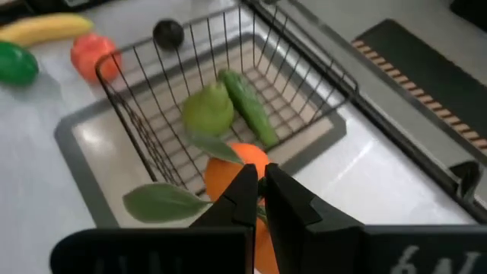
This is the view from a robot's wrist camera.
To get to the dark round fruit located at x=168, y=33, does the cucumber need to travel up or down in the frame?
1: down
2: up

2

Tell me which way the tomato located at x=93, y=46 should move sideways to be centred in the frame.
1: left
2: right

2

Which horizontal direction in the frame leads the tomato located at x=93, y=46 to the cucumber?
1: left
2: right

2

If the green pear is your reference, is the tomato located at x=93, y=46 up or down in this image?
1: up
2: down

1

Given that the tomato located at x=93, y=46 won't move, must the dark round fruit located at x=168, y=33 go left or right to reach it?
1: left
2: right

1

